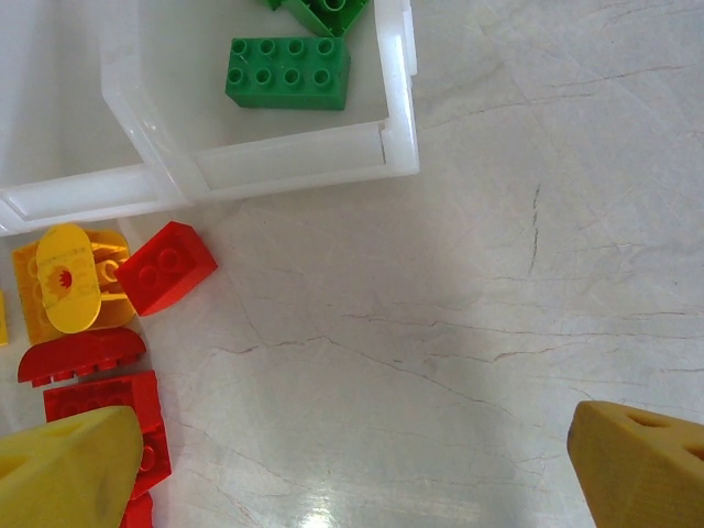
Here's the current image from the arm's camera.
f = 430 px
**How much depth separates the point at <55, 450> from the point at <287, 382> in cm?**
17.3 centimeters

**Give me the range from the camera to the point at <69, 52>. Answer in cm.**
28.6 centimeters

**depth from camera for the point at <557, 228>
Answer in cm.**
21.4 centimeters

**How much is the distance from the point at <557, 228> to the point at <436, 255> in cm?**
6.1 centimeters

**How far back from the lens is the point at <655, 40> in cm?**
20.8 centimeters

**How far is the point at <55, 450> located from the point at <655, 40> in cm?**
27.9 centimeters

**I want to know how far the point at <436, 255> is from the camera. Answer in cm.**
22.7 centimeters

